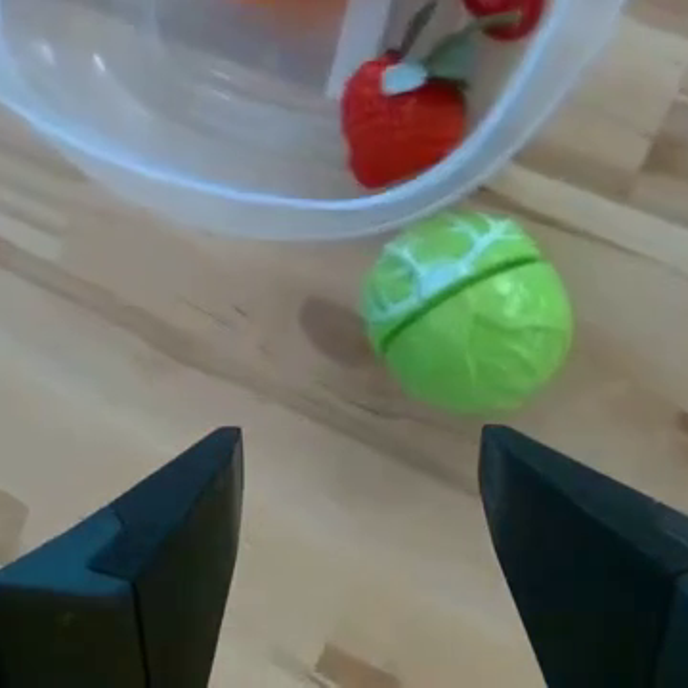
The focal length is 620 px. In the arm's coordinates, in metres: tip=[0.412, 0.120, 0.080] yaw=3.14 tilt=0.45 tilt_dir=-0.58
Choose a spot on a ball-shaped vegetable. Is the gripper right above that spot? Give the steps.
Ball-shaped vegetable: pixel (469, 316)
Going straight down, the gripper lands at: (428, 399)
Gap right in the picture ~ 0.010 m
Gap up in the picture ~ 0.022 m
Picture right, in the arm's axes = (cos(yaw), sin(yaw)) = (cos(3.14), sin(3.14)) = (-1.000, 0.002)
Picture up, in the arm's axes = (-sin(yaw), cos(yaw)) = (-0.002, -1.000)
Move = gap right * picture right + gap up * picture up = 0.010 * (-1.000, 0.002) + 0.022 * (-0.002, -1.000) = (-0.010, -0.022) m
Goal = tip + move = (0.412, 0.120) + (-0.010, -0.022) = (0.402, 0.098) m
Distance to move = sqrt((-0.010)**2 + (-0.022)**2) = 0.024 m
Lined up (within 0.02 m)? 0.024 >= 0.02, so no
